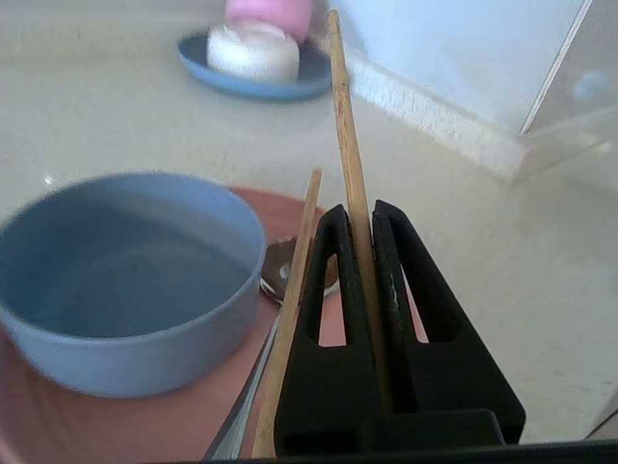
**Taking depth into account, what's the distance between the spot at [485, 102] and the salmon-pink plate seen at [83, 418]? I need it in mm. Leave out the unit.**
412

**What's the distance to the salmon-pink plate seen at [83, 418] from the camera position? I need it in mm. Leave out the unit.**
179

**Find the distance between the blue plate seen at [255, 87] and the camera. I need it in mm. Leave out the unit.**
454

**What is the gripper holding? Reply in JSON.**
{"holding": "wooden chopstick"}

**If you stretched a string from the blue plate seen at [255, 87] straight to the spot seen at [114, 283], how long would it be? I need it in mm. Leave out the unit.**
292

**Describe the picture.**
A black gripper holds a wooden stick above a pink plate with a blue bowl, another wooden stick and a metal utensil on it, with a blue dish holding white and pink items further back on a pale countertop.

